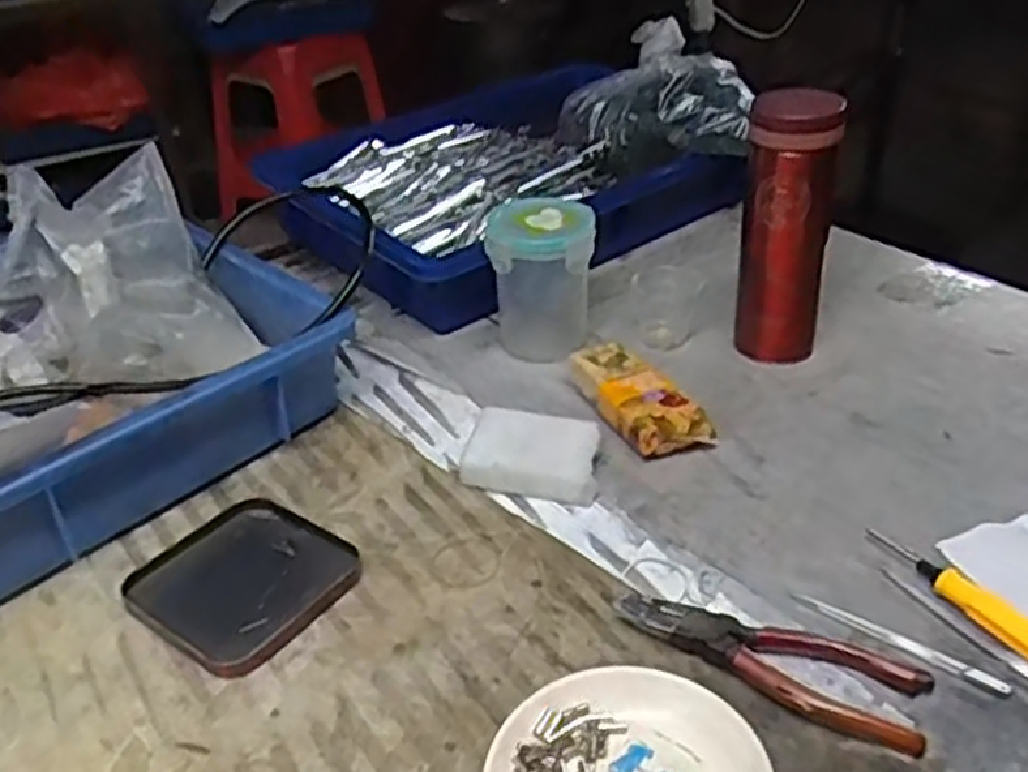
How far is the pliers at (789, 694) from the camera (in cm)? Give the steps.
Opposite edges: (625, 596), (922, 694)
Actual size across the view ≈ 15.6 cm
Apparent size = √((922 − 625)² + (694 − 596)²) = 313 px
Focal length ≈ 950 px
Distance = focal length × actual size / apparent size = 950 × 15.6 / 313 = 47.3 cm
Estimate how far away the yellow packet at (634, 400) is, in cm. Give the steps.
Opposite edges: (586, 346), (691, 448)
Actual size across the view ≈ 10.1 cm
Apparent size = √((691 − 586)² + (448 − 346)²) = 146 px
Distance = focal length × actual size / apparent size = 950 × 10.1 / 146 = 65.7 cm
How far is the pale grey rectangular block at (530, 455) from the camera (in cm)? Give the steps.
Opposite edges: (459, 460), (596, 481)
Actual size across the view ≈ 8.9 cm
Apparent size = √((596 − 459)² + (481 − 460)²) = 139 px
Distance = focal length × actual size / apparent size = 950 × 8.9 / 139 = 60.8 cm
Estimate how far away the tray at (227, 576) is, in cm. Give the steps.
Opposite edges: (167, 642), (311, 521)
Actual size across the view ≈ 10.7 cm
Apparent size = √((311 − 167)² + (642 − 521)²) = 188 px
Distance = focal length × actual size / apparent size = 950 × 10.7 / 188 = 54.1 cm
